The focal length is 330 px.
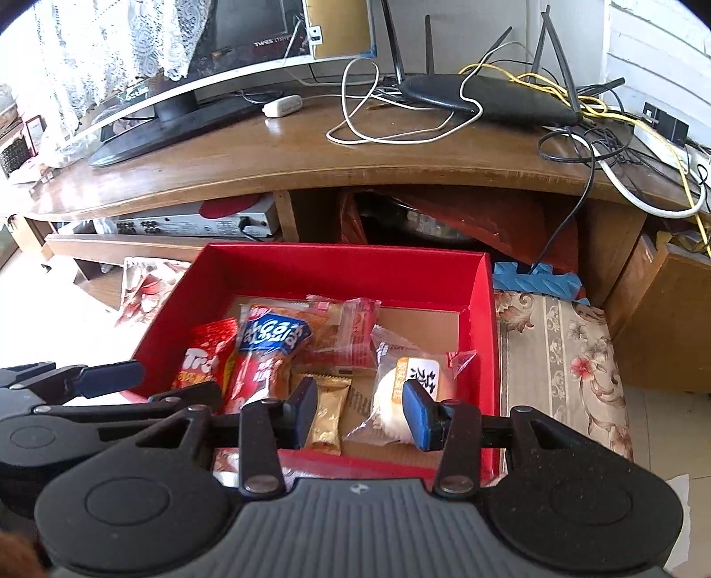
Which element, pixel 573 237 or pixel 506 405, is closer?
pixel 506 405

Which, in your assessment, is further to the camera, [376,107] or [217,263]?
[376,107]

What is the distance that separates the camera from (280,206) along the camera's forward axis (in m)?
0.343

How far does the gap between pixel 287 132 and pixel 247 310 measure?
22.4 cm

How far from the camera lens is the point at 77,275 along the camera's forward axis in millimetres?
666

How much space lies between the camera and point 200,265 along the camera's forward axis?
31.2 centimetres

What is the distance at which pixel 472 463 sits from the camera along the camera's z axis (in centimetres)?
6.3

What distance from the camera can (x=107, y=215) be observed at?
33.3cm

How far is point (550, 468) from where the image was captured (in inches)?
2.17

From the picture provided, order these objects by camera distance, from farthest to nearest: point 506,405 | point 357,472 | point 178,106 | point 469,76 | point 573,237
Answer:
point 178,106, point 573,237, point 469,76, point 506,405, point 357,472

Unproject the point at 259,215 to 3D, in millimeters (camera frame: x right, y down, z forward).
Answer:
(-114, -108, 359)

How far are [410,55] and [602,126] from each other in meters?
0.358

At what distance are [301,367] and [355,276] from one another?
9.8 cm

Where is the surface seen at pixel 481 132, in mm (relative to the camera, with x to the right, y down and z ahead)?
(133, -192, 307)

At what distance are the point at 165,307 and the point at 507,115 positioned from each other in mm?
408

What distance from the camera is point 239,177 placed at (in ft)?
0.936

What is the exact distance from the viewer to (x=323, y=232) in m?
0.402

